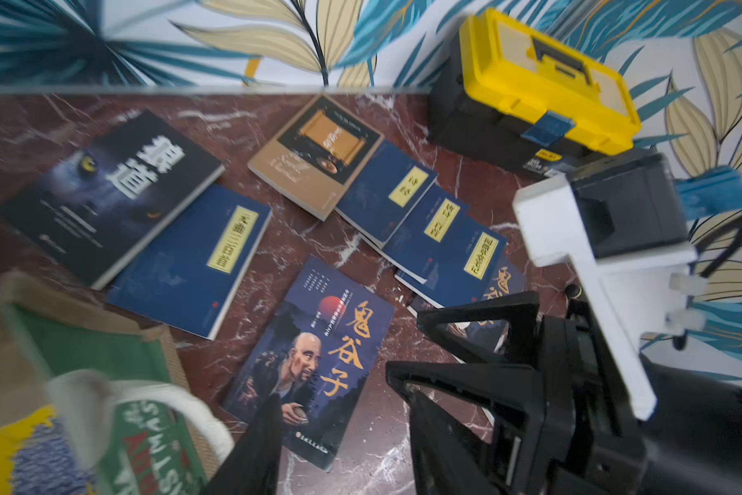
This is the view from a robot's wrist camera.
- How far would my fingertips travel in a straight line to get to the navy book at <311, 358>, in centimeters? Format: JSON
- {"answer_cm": 28.5}
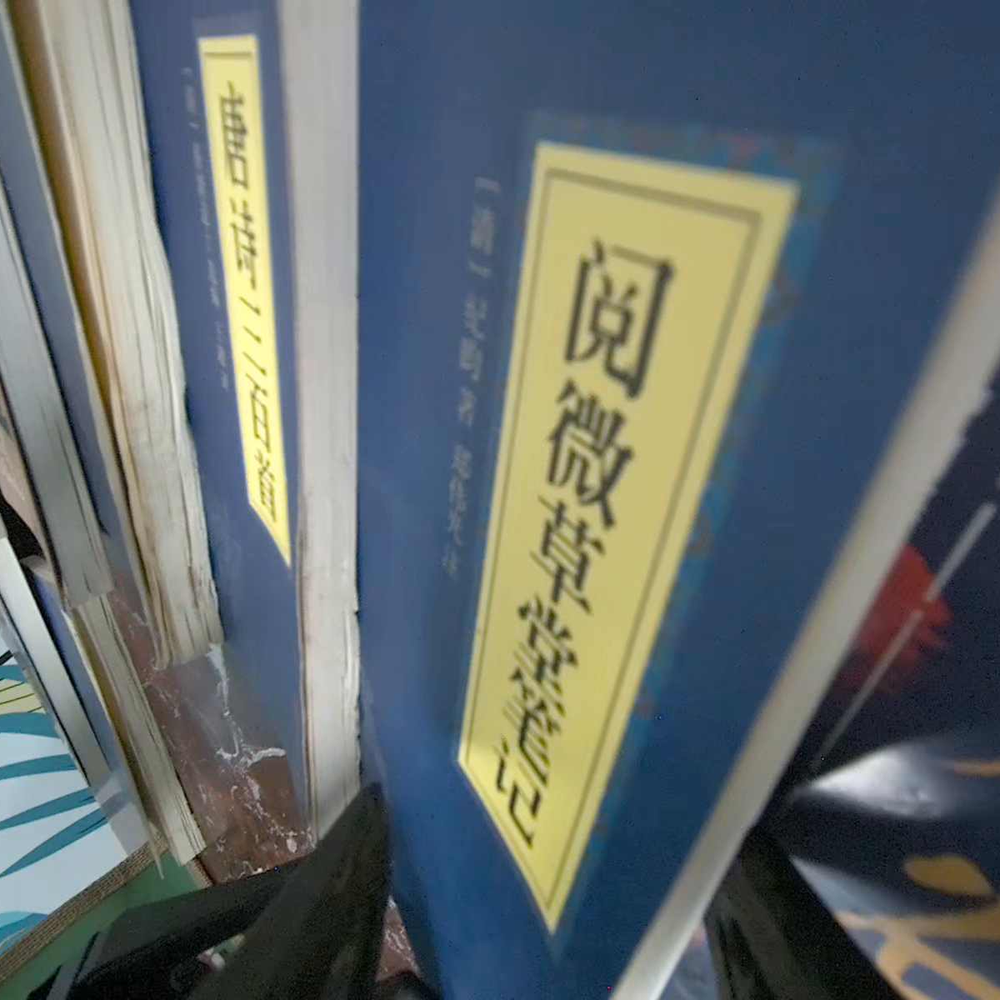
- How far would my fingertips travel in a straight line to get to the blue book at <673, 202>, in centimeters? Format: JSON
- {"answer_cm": 8.8}
